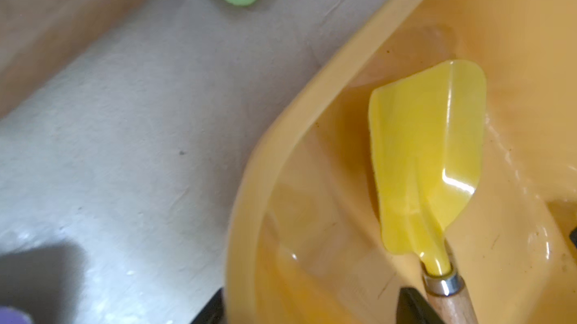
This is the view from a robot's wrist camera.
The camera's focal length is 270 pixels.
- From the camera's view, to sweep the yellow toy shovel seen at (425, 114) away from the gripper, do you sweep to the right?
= yes
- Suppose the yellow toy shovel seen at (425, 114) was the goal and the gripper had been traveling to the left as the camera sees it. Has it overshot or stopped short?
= overshot
